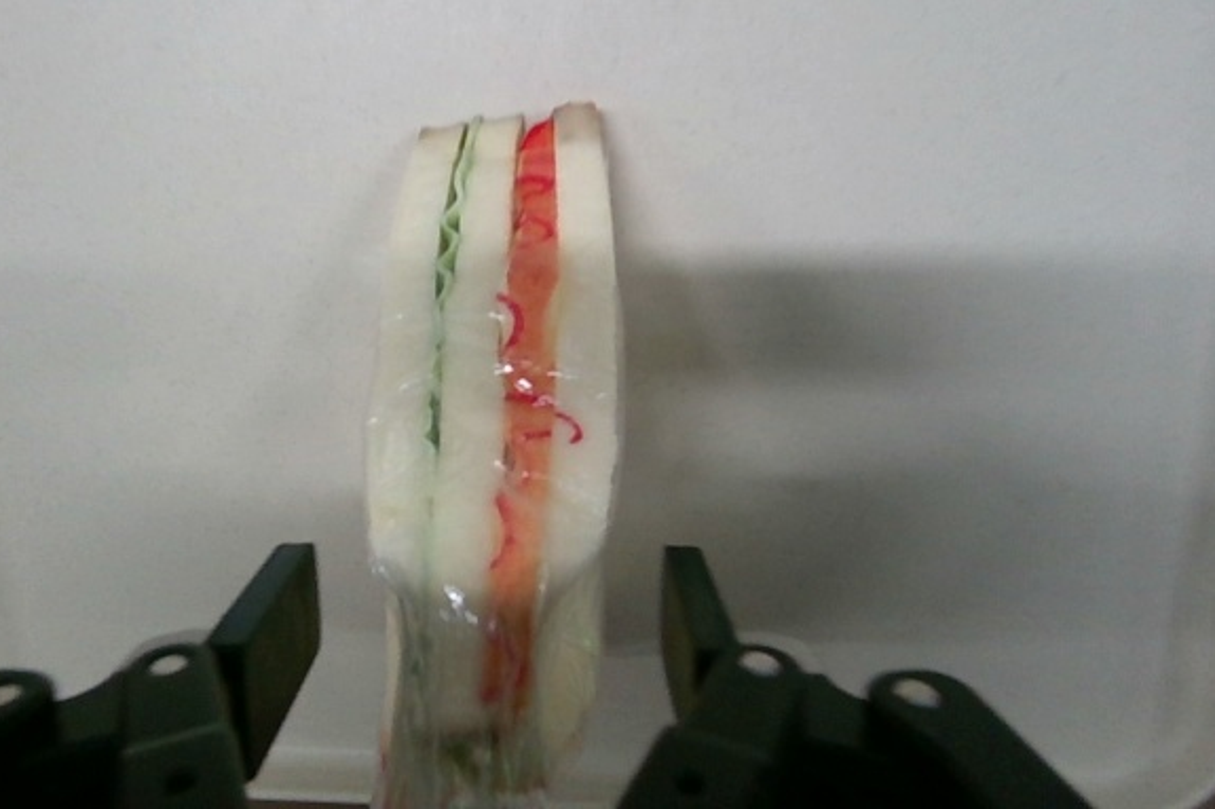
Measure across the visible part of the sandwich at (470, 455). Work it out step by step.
Physical span ≈ 4.5 cm
Opposite edges: (366, 453), (617, 459)
Span in the image = √((617 − 366)² + (459 − 453)²) = 251 px
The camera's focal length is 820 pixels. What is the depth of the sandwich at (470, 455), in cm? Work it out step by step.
Depth = focal length × physical span ÷ span in the image = 820 × 4.5 ÷ 251 = 14.7 cm
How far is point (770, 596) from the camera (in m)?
0.233
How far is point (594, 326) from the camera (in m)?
0.155
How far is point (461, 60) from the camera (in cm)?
20.7
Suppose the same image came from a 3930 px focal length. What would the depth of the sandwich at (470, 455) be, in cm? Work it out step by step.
Depth = focal length × physical span ÷ span in the image = 3930 × 4.5 ÷ 251 = 70.5 cm
